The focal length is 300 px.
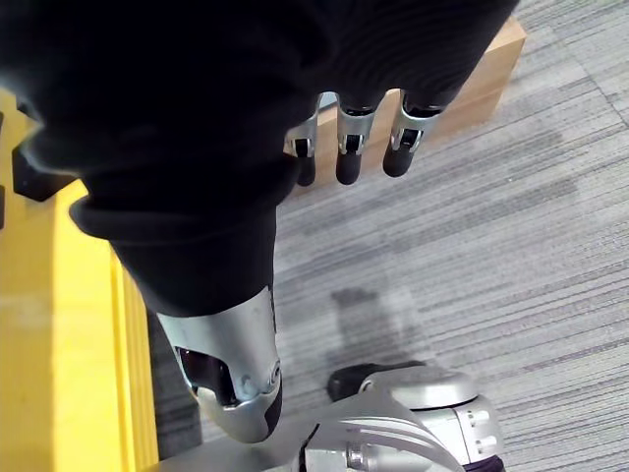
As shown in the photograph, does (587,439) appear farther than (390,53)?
Yes

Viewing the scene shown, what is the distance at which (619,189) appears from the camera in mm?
519

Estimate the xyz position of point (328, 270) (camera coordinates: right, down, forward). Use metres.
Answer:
(0.048, 0.051, 0.639)

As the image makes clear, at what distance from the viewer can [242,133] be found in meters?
0.046

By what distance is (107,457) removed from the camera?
423 millimetres

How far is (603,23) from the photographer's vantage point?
0.599 m

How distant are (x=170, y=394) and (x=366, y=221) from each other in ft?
1.877

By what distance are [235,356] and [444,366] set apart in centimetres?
56.9

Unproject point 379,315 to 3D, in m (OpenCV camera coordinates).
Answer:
(0.146, 0.134, 0.586)

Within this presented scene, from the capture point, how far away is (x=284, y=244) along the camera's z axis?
27.06 inches

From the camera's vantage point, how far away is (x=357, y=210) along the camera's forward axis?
0.656 m

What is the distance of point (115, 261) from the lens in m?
0.528

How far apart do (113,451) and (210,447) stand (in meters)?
0.429

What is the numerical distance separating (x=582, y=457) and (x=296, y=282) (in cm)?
55.9

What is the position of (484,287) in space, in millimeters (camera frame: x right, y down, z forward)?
(327, 74, 545)

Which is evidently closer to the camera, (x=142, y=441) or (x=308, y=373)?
(x=142, y=441)

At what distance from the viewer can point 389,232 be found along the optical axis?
621mm

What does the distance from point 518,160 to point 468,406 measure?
0.519m

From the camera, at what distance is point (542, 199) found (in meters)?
0.553

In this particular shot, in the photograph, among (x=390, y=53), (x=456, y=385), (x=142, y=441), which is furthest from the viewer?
(x=142, y=441)

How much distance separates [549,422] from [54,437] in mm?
788

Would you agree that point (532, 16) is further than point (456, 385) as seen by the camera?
Yes

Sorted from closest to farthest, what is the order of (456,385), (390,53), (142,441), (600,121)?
(390,53) < (456,385) < (142,441) < (600,121)
